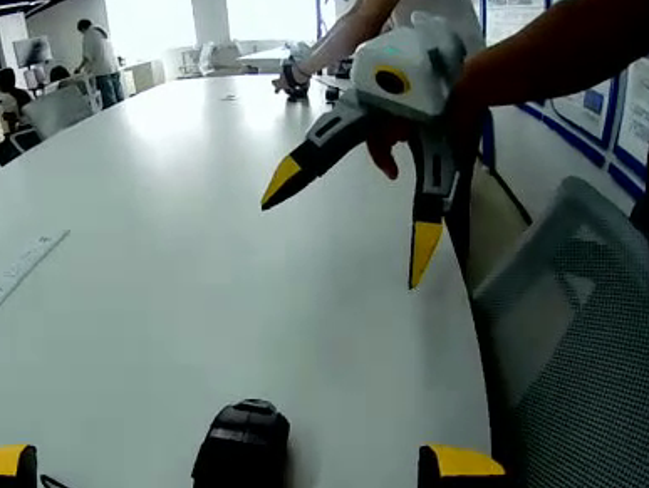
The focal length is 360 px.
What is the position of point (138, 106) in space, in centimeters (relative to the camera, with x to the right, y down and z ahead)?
(-71.0, -58.5, 121.3)

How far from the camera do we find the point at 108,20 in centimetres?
422.9

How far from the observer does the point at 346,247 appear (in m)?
0.451

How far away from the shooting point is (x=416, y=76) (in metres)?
0.215

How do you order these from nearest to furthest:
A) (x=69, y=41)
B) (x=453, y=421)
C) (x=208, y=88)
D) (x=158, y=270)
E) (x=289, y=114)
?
(x=453, y=421)
(x=158, y=270)
(x=289, y=114)
(x=208, y=88)
(x=69, y=41)

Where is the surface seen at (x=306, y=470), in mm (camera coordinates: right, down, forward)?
(-6, 161, 218)

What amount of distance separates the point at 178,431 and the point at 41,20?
23.684ft

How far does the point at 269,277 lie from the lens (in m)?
0.391

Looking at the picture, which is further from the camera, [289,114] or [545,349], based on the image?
[289,114]

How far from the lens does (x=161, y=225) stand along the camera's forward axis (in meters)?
0.466

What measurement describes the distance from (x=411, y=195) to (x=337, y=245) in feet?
0.711

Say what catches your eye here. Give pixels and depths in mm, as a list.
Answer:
- case (240, 467): 147 mm

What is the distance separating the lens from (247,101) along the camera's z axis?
117.6 centimetres

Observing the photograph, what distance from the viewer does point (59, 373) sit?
0.248m

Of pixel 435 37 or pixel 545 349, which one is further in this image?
pixel 545 349

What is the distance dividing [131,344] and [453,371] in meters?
0.310

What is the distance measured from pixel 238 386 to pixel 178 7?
5991 millimetres

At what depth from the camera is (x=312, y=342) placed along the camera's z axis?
318 mm
